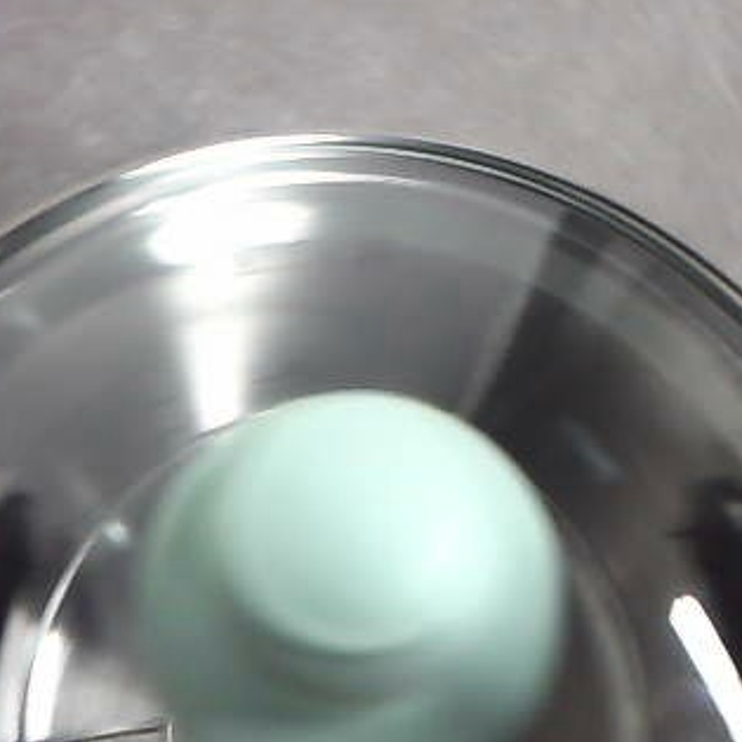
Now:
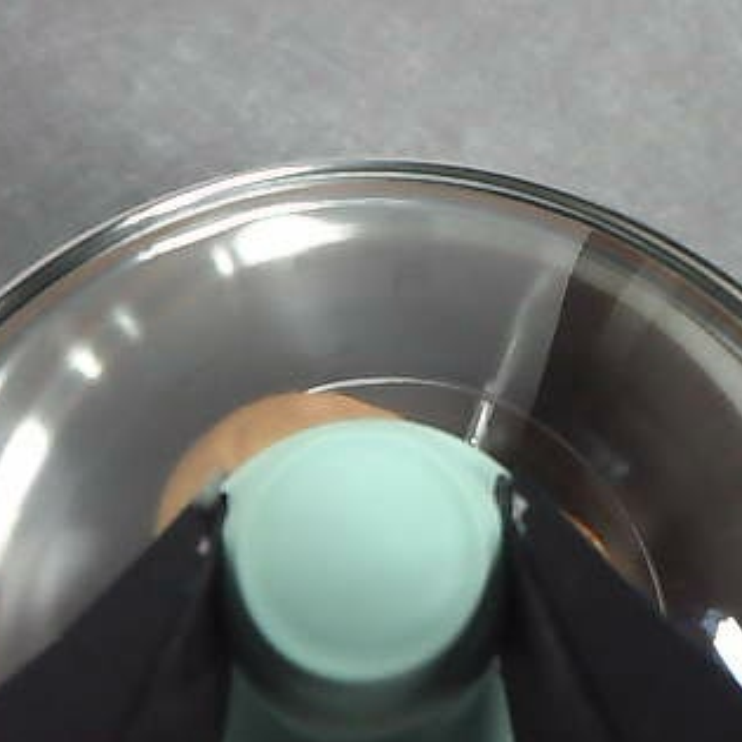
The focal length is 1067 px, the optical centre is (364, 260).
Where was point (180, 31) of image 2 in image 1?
[124, 24]
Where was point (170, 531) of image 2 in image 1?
on the gripper
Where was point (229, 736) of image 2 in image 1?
moved
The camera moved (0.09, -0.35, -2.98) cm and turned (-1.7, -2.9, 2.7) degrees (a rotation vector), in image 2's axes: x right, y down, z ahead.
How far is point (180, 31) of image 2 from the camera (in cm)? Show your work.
In image 1: (124, 24)
Lens distortion: small
Corrected for the turn = (124, 24) rotated by (1.7, 2.9, -2.7) degrees = (167, 3)
Parallax in y = 3 − 31 = -28 px
Pixels from centre = 3 − 260 = -257 px
Depth = (focal length × move down − pixels from centre × move ahead) / parallax = (1067 × (-0.35) − (-257) × (-2.98)) / (-28) = (-373.45 − 765.86) / (-28) = -1139.31 / (-28) = 40.7 cm
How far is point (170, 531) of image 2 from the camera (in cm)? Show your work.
In image 1: it moves with the camera, so can't triangulate
Depth ≈ 10.8 cm
